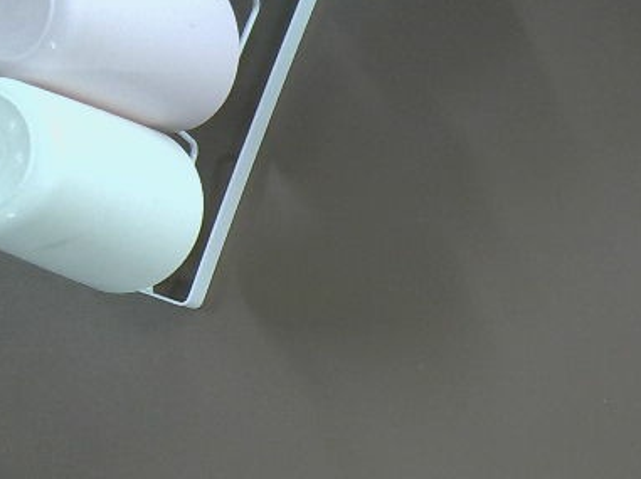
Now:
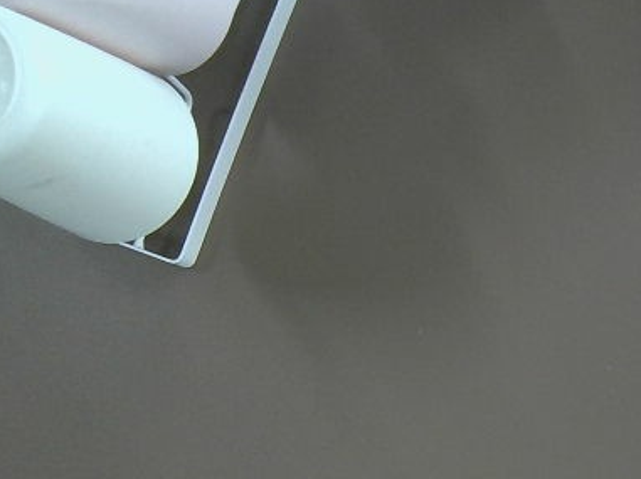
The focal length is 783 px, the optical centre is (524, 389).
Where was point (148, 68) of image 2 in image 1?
[154, 125]
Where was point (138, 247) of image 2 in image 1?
[148, 292]
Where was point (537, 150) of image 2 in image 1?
[530, 191]
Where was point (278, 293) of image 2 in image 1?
[282, 333]
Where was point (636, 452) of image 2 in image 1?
out of view
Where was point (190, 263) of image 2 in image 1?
[198, 304]
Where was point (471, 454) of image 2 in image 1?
out of view
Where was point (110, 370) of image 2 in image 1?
[121, 410]
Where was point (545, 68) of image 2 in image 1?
[537, 112]
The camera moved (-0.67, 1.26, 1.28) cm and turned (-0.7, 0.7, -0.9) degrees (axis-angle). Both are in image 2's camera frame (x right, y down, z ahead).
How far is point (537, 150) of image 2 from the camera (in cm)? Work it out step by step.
Same point in image 1: (530, 191)
Lens distortion: small
Corrected for the turn = (530, 191) rotated by (0.7, -0.7, 0.9) degrees = (524, 181)
Shift in y = 181 - 150 = 31 px
Pixels from centre = 181 - 389 = -208 px
Depth = (focal length × move down - pixels from centre × move ahead) / shift = (783 × 1.26 - (-208) × 1.28) / 31 = (986.58 - (-266.24)) / 31 = 1252.82 / 31 = 40.4 cm
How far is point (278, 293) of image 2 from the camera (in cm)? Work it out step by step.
Same point in image 1: (282, 333)
Lens distortion: small
Corrected for the turn = (282, 333) rotated by (0.7, -0.7, 0.9) degrees = (272, 319)
Shift in y = 319 - 293 = 26 px
Pixels from centre = 319 - 389 = -70 px
Depth = (focal length × move down - pixels from centre × move ahead) / shift = (783 × 1.26 - (-70) × 1.28) / 26 = (986.58 - (-89.6)) / 26 = 1076.18 / 26 = 41.4 cm
